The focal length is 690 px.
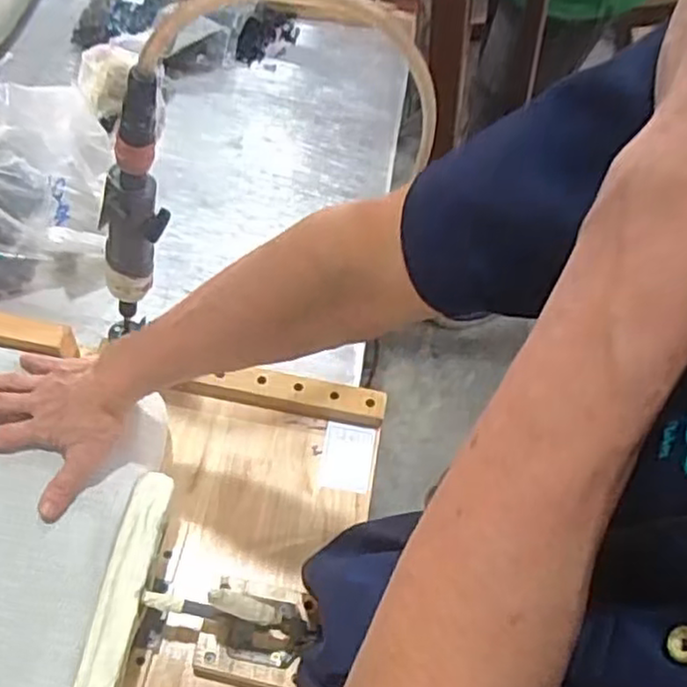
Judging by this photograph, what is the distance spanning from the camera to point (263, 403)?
70.3 cm

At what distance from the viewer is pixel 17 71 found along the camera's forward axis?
945 millimetres

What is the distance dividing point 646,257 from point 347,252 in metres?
0.18

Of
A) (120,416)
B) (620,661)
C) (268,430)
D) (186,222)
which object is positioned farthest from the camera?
(186,222)

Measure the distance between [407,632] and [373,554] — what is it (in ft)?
0.92

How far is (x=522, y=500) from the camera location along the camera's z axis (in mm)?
222

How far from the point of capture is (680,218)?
0.21m

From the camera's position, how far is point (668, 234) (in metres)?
0.21

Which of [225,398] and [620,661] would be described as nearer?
[620,661]

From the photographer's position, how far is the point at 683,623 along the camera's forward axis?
0.22 m

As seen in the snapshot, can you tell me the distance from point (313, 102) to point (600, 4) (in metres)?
0.47

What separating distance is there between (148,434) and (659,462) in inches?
18.53

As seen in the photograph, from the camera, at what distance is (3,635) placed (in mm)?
467

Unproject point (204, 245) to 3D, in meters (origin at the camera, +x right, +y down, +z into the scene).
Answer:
(-0.164, -0.103, 0.814)

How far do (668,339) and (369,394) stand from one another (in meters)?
0.50

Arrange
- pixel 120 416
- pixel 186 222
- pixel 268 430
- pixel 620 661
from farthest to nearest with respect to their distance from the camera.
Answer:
pixel 186 222, pixel 268 430, pixel 120 416, pixel 620 661

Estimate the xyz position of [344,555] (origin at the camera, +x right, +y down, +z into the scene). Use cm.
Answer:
(-0.1, 16.9, 52.9)

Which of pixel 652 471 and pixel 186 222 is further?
pixel 186 222

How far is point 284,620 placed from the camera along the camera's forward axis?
0.52m

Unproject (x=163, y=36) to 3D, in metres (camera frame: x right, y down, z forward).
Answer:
(-0.242, -0.378, 0.964)

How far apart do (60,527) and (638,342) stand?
47.5cm

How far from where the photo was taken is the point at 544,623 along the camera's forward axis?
0.22 metres
